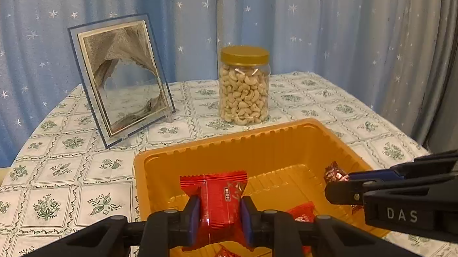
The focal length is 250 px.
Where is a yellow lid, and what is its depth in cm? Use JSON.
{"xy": [232, 55], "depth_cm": 41.1}
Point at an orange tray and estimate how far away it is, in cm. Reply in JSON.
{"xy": [285, 159], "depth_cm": 35.6}
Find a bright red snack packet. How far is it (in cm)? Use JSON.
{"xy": [219, 192], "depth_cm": 15.4}
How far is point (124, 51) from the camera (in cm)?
39.3
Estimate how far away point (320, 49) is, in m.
0.813
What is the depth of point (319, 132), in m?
0.339
